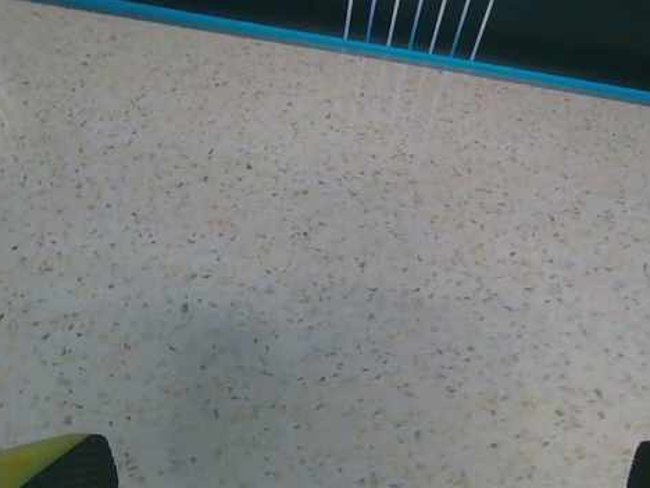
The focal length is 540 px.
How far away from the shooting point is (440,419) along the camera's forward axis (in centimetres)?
24.4

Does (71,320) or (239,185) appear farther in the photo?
(239,185)

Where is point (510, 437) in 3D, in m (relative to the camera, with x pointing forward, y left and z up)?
(0.242, -0.086, -0.090)

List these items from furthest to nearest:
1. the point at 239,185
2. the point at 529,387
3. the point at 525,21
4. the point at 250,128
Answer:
the point at 525,21 > the point at 250,128 > the point at 239,185 > the point at 529,387

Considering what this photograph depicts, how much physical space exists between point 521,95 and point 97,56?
12.37 inches

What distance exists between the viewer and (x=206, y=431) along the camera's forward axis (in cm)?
23.1

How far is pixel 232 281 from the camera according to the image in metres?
0.28

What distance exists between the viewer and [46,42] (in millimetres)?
395

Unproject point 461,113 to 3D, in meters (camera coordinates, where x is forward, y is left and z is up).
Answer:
(0.397, -0.101, 0.096)

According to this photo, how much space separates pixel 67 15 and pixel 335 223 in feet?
0.89

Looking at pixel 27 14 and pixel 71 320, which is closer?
pixel 71 320

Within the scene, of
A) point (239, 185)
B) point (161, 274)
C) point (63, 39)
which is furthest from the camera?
point (63, 39)

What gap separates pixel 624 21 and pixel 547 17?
0.208 ft

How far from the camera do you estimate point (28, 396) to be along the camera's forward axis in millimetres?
234

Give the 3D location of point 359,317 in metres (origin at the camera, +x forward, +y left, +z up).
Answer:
(0.275, -0.018, -0.038)

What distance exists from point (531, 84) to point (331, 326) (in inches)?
12.35

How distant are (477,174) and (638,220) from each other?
11.1 centimetres

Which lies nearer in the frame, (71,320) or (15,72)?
(71,320)

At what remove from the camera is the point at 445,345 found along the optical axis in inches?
10.60

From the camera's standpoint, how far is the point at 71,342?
25.2 cm

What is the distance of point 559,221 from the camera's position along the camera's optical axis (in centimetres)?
33.5

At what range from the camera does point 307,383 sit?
0.25 metres
